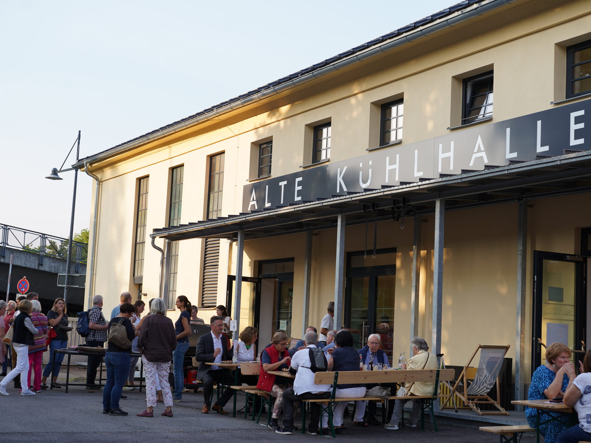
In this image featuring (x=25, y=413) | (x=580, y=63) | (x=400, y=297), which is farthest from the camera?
(x=400, y=297)

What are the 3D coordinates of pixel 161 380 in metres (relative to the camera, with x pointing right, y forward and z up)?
(-1.82, 9.70, -2.16)

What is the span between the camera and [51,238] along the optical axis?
32748 mm

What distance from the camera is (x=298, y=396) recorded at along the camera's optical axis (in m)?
8.71

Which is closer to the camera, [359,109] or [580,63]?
[580,63]

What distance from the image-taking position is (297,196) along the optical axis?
14907mm

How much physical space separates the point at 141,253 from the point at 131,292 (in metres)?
1.19

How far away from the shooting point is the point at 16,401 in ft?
33.6

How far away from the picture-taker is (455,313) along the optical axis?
479 inches

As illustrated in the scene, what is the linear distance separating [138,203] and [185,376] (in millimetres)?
9541

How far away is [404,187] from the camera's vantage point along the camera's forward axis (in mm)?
10064

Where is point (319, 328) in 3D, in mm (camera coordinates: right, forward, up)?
(506, 15081, -2254)

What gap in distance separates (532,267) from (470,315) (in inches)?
61.4

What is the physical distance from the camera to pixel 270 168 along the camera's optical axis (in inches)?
667

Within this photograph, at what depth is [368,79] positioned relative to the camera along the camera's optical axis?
14.4m

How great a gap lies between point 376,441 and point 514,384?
3240 mm

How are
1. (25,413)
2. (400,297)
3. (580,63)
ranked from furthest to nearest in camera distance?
(400,297)
(580,63)
(25,413)

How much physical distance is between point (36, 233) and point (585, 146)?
2756 cm

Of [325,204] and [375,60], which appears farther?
[375,60]

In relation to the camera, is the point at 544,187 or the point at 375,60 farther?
the point at 375,60

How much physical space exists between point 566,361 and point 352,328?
26.5ft

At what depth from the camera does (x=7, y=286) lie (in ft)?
98.8

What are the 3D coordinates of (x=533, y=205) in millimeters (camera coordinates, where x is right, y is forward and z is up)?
(3668, 11053, 252)
